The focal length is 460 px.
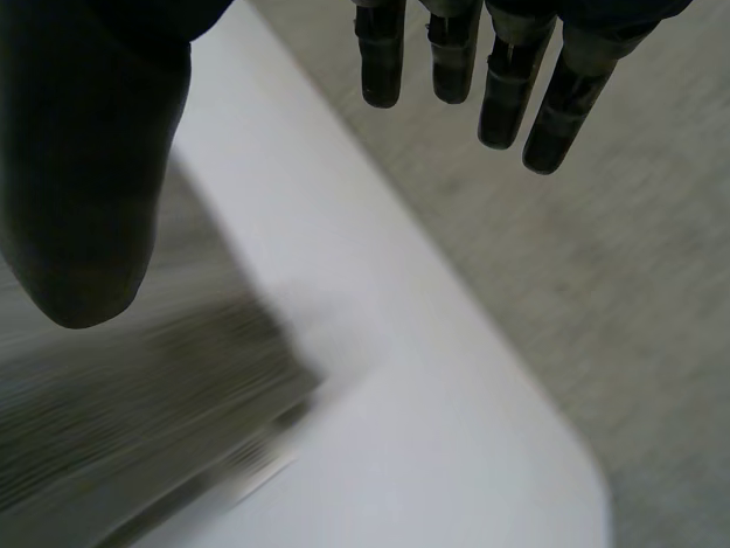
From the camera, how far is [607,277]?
587mm

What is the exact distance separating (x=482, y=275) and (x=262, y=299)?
1.316 ft

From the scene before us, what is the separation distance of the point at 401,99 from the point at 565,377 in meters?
0.46

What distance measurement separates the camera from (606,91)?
1.813 feet

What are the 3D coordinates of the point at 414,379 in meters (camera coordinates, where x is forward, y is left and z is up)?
(0.429, -0.046, -0.097)

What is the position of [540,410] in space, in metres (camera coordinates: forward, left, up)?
(0.599, -0.228, -0.178)

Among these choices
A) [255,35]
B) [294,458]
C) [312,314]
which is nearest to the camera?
[294,458]

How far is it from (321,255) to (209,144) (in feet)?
0.47

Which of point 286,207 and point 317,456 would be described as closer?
point 317,456

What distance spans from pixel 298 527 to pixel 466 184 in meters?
0.50

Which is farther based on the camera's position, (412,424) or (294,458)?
(412,424)

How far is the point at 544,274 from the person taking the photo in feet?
2.03

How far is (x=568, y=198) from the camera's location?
23.30 inches

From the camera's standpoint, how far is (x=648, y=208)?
1.818 feet

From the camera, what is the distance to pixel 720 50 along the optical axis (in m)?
0.50

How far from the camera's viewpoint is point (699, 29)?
0.50 meters

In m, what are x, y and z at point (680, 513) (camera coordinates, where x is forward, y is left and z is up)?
(0.596, -0.408, -0.310)

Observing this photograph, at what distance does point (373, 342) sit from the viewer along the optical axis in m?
0.41

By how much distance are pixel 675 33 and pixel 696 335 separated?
353 mm

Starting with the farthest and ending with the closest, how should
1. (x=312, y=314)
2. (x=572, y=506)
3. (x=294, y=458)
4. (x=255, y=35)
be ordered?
1. (x=255, y=35)
2. (x=572, y=506)
3. (x=312, y=314)
4. (x=294, y=458)

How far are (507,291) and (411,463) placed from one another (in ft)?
1.15

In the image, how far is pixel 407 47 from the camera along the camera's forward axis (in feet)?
2.14

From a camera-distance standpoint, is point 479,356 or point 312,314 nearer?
point 312,314
